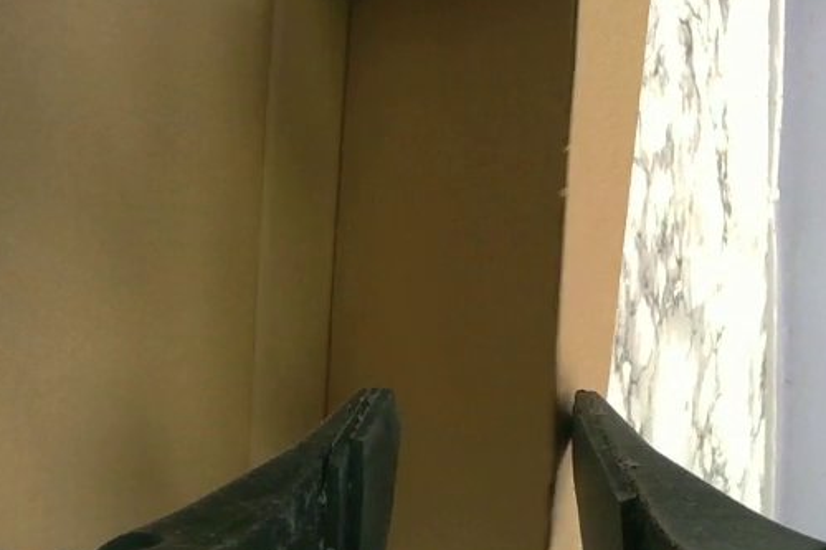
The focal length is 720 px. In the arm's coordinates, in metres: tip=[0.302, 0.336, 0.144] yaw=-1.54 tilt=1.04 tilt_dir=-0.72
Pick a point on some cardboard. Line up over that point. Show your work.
Cardboard: at (213, 192)
Spot straight below the gripper: (194, 327)
Gap right in the image ≈ 0.009 m
Gap up in the image ≈ 0.043 m
Image right, in the arm's axes = (cos(yaw), sin(yaw)) = (cos(-1.54), sin(-1.54)) = (0.031, -1.000)
Image up, in the arm's axes = (-sin(yaw), cos(yaw)) = (1.000, 0.031)
Move = gap right × image right + gap up × image up = 0.009 × (0.031, -1.000) + 0.043 × (1.000, 0.031) = (0.043, -0.008) m
Goal = tip + move = (0.302, 0.336) + (0.043, -0.008) = (0.345, 0.328) m
Distance to move = √(0.043² + (-0.008)²) = 0.044 m
Lined up to begin with (within 0.02 m)? 0.044 ≥ 0.02, so no
